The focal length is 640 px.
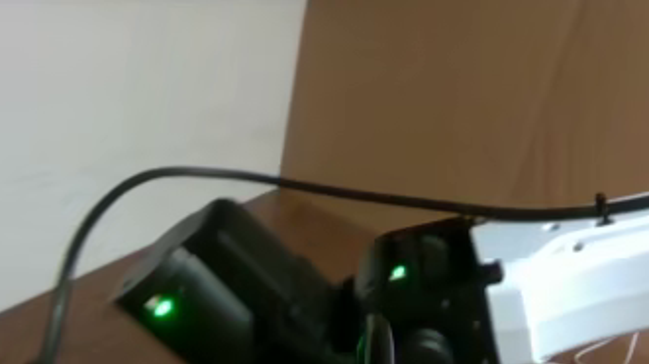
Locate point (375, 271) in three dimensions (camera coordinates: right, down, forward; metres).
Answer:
(0.024, 0.041, 0.288)

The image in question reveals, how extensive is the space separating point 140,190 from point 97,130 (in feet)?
0.423

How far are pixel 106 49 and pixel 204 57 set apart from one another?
0.577 feet

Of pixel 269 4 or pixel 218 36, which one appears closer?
pixel 218 36

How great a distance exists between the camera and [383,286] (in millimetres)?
274

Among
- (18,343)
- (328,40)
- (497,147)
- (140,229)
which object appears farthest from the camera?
(328,40)

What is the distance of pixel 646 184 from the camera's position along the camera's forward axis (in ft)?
2.881

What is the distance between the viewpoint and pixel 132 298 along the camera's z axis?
0.267 metres

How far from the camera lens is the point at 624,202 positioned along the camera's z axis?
0.887 feet

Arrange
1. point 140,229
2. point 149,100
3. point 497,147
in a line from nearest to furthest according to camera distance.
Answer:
point 149,100 → point 140,229 → point 497,147

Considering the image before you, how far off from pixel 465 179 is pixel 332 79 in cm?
27.9

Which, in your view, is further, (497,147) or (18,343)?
(497,147)

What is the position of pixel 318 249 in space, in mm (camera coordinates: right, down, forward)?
(-8, 111, 1034)

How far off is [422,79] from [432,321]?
790mm

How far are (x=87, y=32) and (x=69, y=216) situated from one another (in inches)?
8.68

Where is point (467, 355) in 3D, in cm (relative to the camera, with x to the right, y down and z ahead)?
(6.0, 7.3, 25.9)

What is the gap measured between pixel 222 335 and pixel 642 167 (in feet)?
2.576

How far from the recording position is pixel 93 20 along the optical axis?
72.4 cm

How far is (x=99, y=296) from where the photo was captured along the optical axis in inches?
31.97

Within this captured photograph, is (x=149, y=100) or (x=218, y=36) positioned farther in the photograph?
(x=218, y=36)

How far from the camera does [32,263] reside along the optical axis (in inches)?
30.16

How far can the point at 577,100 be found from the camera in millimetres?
899

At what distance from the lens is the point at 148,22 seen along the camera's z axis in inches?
31.19
